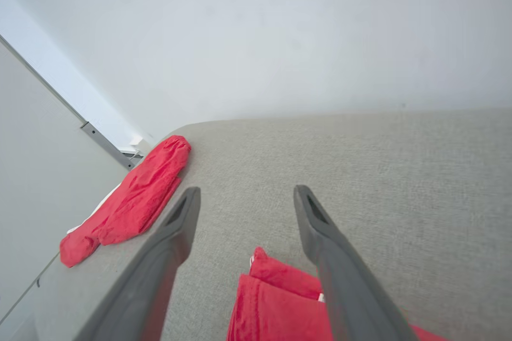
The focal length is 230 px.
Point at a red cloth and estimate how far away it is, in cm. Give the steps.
Pixel: (128, 212)
Opposite edges: (75, 264), (190, 148)
Size in pixels = sqrt((190 - 75)**2 + (264 - 148)**2) = 163 px
Actual size ~ 27.4 cm
Depth = focal length * actual size / size in pixels = 230 * 27.4 / 163 = 38.7 cm
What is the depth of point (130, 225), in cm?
34.1
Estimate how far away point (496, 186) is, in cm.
19.4
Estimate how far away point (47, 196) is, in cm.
91.8
